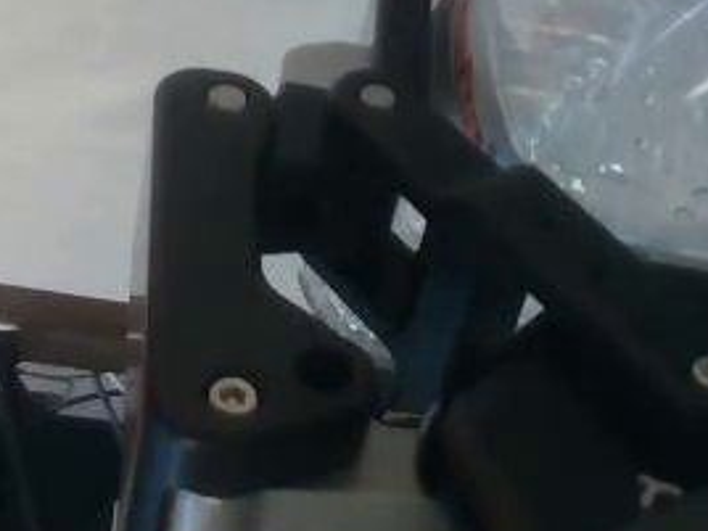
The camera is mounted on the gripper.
Does point <77, 162> lie farther from the camera than point <254, 418>? Reply YES or NO. YES
Find the distance between point <59, 85> and the camera. Answer in cm. ~37.7 centimeters
Point <114, 38> to point <77, 162>, how far, in cm? ~11.2 centimeters
What is the depth value of point <207, 54>, in cm? ~34.4 centimeters
Point <278, 3> vs point <640, 77>: is the first one nearer the camera? Reply YES or NO. NO
I want to know how far point <114, 38> is from the camera. Answer in cm. ~34.1 centimeters
how far apart point <59, 85> and point <640, 77>
Answer in cm. ~20.8 centimeters
